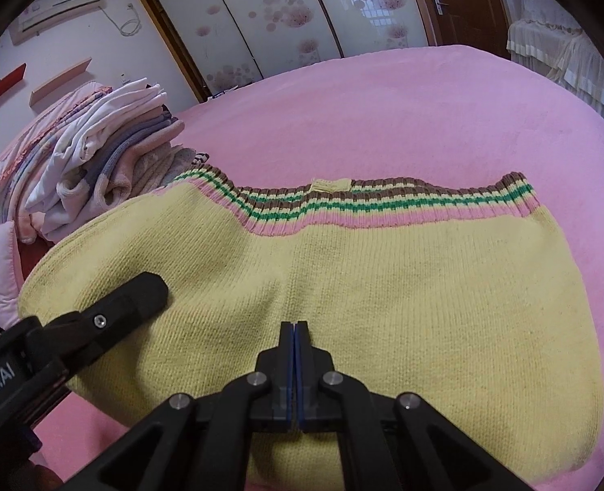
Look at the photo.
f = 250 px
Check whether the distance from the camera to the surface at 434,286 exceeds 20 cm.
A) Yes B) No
B) No
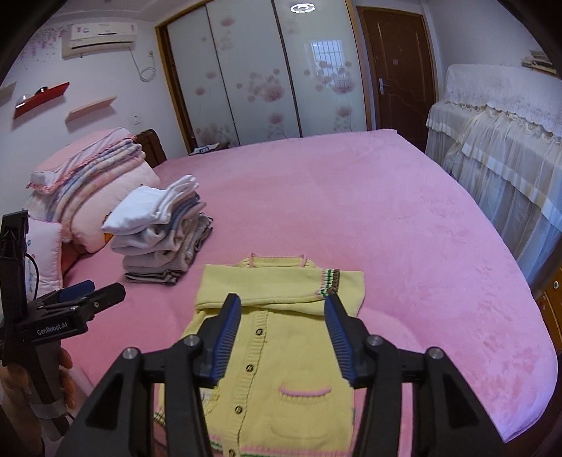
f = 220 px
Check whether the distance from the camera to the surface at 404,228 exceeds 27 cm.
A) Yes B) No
A) Yes
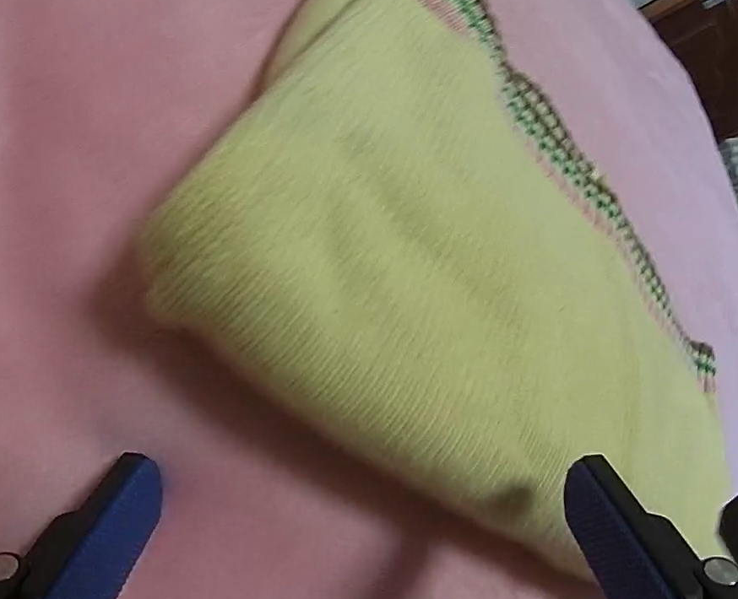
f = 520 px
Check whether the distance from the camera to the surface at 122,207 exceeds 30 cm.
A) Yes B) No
B) No
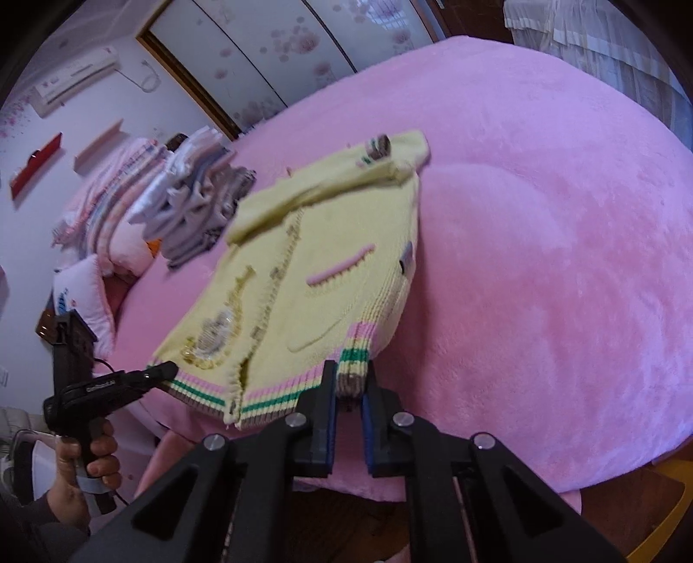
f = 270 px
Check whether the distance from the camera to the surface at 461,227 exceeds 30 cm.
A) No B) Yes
A) No
